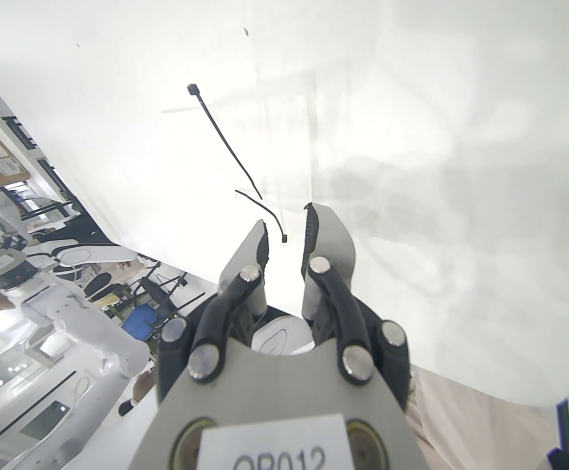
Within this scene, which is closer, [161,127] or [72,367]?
[161,127]

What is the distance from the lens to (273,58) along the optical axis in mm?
122

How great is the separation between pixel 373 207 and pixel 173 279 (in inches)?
130.43

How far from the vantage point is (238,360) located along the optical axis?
0.061m

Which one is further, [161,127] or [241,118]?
[161,127]

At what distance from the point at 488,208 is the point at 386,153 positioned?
60 millimetres

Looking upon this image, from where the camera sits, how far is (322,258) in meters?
0.092

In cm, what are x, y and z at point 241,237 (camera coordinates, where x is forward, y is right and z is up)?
(24.3, -5.5, -1.3)

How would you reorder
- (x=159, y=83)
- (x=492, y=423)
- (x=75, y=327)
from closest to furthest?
1. (x=159, y=83)
2. (x=492, y=423)
3. (x=75, y=327)

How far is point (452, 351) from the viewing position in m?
0.166

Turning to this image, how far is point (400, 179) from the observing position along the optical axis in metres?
0.121

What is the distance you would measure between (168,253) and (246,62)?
40.2cm

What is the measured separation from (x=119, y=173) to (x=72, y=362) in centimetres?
569.7

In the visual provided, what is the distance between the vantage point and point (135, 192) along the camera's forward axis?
1.127 ft

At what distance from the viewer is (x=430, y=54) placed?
0.291 feet

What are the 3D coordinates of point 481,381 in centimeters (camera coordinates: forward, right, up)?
(16.5, 16.1, -12.9)

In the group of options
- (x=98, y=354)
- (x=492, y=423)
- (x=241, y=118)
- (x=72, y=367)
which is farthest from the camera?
(x=72, y=367)

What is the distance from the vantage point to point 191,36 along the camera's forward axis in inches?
5.57

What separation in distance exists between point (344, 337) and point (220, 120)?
0.585ft

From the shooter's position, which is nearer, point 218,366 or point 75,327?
point 218,366

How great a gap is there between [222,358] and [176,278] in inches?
131.61

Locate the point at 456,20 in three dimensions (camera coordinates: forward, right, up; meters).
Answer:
(0.080, 0.068, 0.084)

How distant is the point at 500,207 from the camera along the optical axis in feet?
0.340
